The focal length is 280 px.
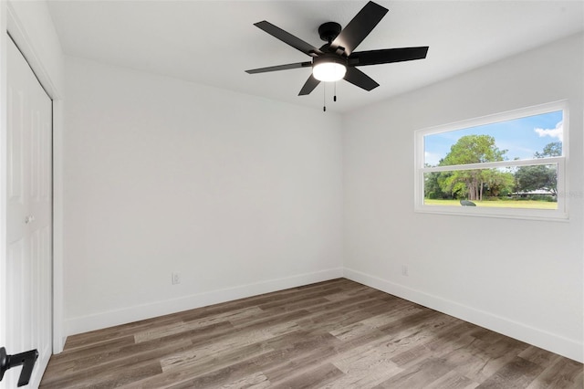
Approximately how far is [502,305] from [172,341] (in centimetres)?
304

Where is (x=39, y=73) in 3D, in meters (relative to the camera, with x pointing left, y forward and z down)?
(1.61, 1.82, -0.77)

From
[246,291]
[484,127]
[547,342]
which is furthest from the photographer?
[246,291]

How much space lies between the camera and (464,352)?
233 cm

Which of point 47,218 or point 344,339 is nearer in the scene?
point 47,218

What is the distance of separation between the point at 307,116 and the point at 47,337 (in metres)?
3.59

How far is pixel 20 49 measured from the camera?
59.1 inches

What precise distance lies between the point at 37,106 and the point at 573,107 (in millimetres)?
3929

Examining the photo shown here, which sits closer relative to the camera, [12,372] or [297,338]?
[12,372]

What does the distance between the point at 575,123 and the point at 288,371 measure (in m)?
2.94

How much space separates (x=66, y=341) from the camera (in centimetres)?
249

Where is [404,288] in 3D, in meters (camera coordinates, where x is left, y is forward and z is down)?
(-1.39, 3.52, 1.16)

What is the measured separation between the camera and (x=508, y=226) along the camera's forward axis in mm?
2633

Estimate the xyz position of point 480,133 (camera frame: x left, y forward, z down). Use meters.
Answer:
(-1.95, 2.95, -0.63)

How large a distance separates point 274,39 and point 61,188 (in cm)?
211

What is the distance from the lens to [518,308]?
2.56 metres

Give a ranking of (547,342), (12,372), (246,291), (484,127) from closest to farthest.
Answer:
(12,372), (547,342), (484,127), (246,291)

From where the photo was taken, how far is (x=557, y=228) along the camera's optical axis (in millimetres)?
2340

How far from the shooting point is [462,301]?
9.73 feet

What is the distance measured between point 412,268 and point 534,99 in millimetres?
2076

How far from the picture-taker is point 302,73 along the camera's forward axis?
9.62 ft

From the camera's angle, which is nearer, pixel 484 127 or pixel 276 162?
pixel 484 127

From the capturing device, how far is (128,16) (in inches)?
80.7
